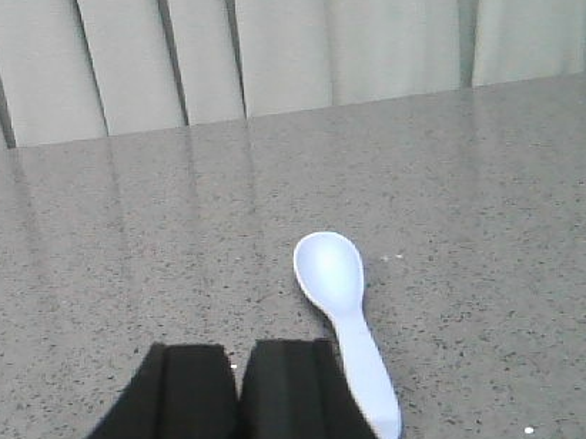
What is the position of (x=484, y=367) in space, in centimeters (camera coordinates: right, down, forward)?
(8.2, 6.4, 31.4)

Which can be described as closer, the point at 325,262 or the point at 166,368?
the point at 166,368

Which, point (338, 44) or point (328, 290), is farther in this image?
point (338, 44)

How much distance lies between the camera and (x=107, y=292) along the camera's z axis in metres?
0.40

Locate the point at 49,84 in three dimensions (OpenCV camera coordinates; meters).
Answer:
(-0.237, -0.131, 0.671)

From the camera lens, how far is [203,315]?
1.214 ft

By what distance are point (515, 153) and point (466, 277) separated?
0.649 ft

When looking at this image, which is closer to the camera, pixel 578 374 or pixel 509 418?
pixel 509 418

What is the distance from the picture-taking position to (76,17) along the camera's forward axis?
0.65 metres

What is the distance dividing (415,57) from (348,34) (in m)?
0.07

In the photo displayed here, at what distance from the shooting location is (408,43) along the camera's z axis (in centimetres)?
71.2

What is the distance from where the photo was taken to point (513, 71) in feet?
2.41

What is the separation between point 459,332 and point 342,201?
174 mm

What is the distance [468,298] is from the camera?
36.4cm

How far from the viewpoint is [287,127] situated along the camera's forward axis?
2.189 ft

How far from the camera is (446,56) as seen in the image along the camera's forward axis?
72.1 centimetres

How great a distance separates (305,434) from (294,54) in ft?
2.10

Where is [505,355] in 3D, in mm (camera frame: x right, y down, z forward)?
(92, 60, 319)

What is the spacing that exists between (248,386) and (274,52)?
2.047 feet

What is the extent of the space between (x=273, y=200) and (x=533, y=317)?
21.5cm

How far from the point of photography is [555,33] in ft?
2.40

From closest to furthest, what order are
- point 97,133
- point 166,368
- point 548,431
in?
point 166,368, point 548,431, point 97,133

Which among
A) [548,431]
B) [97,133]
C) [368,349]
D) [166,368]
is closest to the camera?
[166,368]
